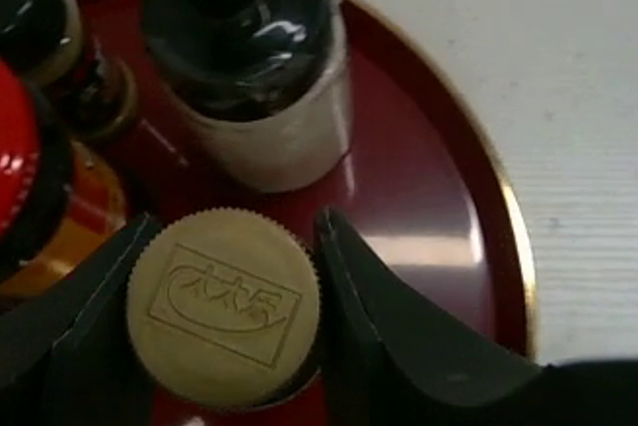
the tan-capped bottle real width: 2.7 cm
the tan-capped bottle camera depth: 10.4 cm
